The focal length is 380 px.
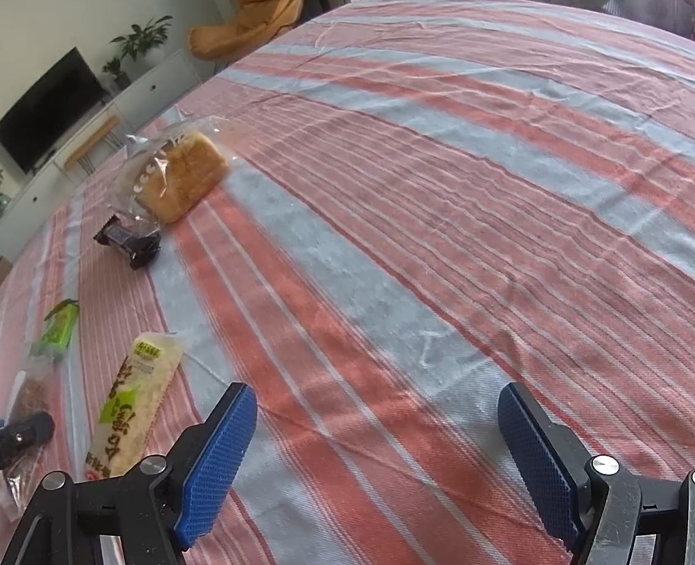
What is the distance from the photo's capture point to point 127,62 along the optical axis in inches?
79.88

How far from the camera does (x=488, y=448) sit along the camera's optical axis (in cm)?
10.8

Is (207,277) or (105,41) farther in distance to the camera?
(105,41)

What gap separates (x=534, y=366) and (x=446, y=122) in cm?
16.7

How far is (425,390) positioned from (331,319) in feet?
0.17

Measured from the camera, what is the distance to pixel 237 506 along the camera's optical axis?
12.4cm

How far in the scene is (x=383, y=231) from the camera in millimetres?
181

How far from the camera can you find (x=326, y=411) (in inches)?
5.39

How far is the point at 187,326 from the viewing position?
0.19 metres

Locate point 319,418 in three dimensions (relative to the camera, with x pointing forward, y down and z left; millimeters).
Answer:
(136, 51, 11)

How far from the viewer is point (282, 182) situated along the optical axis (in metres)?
0.24

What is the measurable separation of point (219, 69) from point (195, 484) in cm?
286.8

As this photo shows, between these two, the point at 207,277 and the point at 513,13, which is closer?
the point at 207,277

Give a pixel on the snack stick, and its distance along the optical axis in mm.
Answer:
(136,404), 156 mm

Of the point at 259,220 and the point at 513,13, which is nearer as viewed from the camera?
the point at 259,220

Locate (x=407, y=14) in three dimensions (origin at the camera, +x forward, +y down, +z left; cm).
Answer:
(41.2, -36.3, -7.5)

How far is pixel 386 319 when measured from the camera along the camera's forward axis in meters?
0.15

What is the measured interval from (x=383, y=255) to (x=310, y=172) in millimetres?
96
